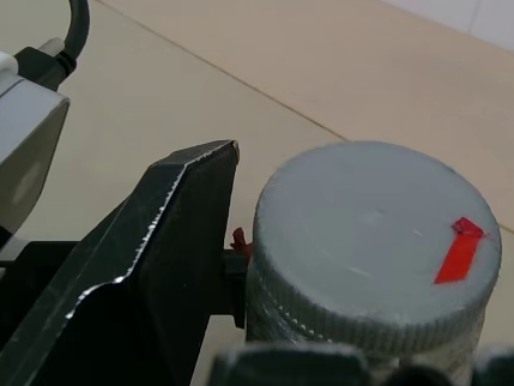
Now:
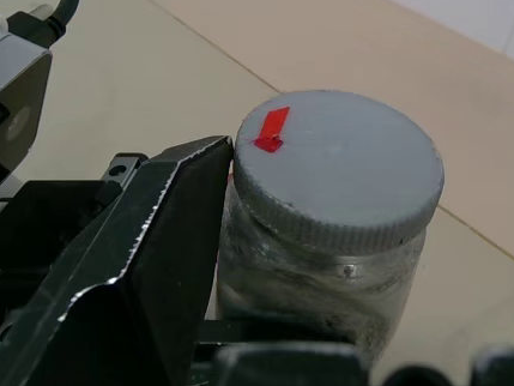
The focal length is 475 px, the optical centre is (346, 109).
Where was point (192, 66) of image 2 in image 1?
[169, 75]
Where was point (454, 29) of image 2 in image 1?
[420, 14]
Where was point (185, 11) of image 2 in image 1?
[151, 19]
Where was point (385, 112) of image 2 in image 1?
moved
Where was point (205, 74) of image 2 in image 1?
[184, 83]
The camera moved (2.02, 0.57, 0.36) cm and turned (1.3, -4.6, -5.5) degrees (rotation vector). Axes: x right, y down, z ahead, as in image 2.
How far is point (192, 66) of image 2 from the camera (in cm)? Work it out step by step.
In image 1: (169, 75)
Lens distortion: small
With the camera's turn undone = (169, 75) rotated by (-1.3, 4.6, 5.5) degrees = (215, 72)
Parallax in x = 215 − 192 = 23 px
Pixels from centre = 215 − 346 = -131 px
Depth = (focal length × move right − pixels from centre × move ahead) ÷ parallax = (475 × 2.02 − (-131) × 0.36) ÷ 23 = (959.5 − (-47.16)) ÷ 23 = 1006.66 ÷ 23 = 43.8 cm
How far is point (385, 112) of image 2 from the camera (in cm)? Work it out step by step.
In image 1: it moved, so can't triangulate
Depth ≈ 11.2 cm
